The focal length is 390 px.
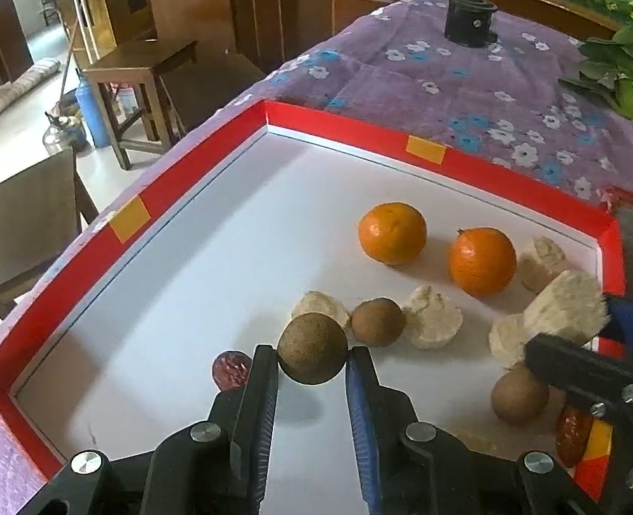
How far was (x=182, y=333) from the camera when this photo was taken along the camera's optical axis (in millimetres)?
178

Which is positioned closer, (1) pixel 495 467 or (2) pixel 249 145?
(1) pixel 495 467

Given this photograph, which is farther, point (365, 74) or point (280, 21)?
point (280, 21)

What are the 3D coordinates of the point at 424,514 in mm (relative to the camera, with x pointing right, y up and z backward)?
(20, -47, -60)

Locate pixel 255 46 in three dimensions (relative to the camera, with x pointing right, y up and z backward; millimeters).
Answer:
(-234, 820, -1358)

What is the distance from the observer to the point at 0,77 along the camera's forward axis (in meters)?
2.296

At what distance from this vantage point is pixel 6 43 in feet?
6.986

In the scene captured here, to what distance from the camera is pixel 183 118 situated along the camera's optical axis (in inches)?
37.69

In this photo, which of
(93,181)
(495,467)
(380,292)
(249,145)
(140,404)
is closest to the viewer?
(495,467)

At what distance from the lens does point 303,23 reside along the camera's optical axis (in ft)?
4.321

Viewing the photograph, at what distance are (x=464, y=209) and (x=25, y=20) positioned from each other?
449.9 centimetres

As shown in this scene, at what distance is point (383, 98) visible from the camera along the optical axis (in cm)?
32.8

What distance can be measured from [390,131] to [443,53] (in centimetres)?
25.5

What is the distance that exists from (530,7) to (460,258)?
1246 mm

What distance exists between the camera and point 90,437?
14.3 cm

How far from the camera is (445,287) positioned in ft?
0.630

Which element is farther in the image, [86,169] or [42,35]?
[42,35]

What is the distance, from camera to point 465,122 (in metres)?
0.304

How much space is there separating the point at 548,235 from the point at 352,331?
14.8cm

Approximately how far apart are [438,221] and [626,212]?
16.8cm

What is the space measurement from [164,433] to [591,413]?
160 mm

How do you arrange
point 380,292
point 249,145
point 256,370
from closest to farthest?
point 256,370 → point 380,292 → point 249,145

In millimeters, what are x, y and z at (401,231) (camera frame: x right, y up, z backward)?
(40, 12, -183)
